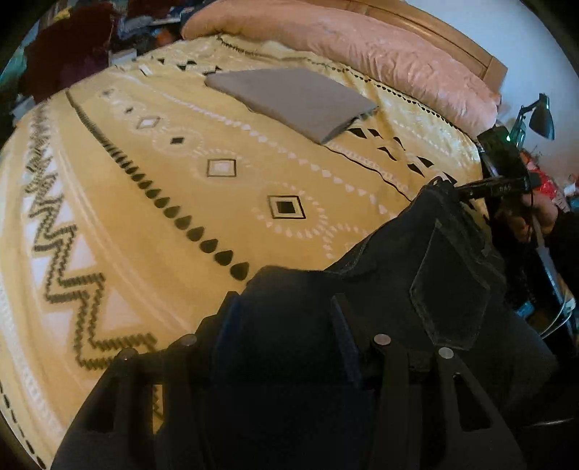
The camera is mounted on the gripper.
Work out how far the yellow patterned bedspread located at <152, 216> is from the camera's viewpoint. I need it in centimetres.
19.5

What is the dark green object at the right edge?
A desk lamp

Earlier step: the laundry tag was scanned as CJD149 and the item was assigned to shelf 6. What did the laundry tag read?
The laundry tag read CJD149.

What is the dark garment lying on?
It is lying on a bed with a yellow patterned cover.

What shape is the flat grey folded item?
Rectangular

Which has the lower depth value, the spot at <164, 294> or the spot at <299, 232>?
spot at <164, 294>

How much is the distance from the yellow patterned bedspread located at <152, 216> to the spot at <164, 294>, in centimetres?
8.6

